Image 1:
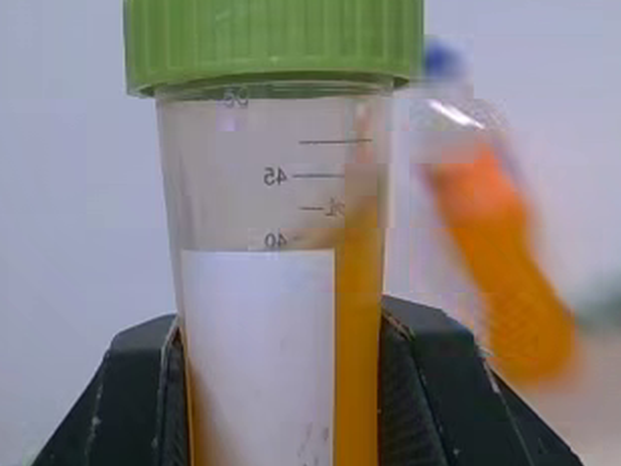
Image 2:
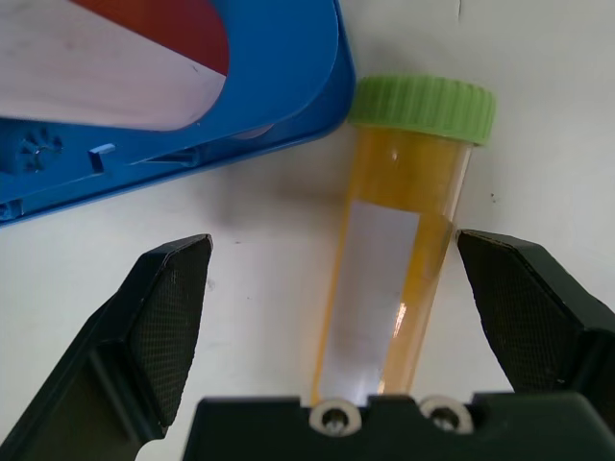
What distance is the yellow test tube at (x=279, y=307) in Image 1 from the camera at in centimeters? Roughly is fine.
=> 8 centimetres
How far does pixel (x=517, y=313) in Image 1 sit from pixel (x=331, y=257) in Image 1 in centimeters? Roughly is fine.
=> 52 centimetres
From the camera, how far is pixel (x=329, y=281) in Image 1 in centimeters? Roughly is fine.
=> 8 centimetres
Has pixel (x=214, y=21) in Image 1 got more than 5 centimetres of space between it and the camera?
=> Yes
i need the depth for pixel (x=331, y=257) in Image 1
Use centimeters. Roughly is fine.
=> 8 centimetres
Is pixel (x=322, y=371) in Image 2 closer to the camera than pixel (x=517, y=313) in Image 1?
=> Yes
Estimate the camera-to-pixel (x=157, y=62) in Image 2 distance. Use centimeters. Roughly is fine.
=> 6 centimetres
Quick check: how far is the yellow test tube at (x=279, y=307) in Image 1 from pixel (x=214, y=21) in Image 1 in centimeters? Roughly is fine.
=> 3 centimetres
